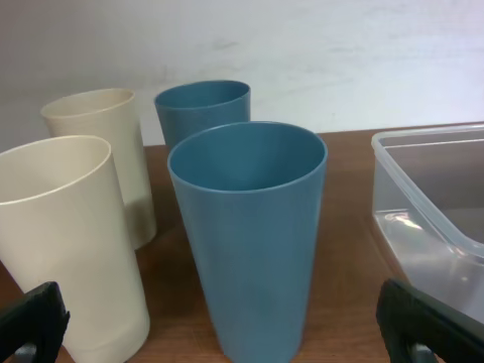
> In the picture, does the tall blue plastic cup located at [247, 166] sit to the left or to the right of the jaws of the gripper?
right
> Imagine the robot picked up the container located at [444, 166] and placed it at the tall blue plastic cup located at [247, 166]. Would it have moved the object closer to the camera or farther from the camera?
closer
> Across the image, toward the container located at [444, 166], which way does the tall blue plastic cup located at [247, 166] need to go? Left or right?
right
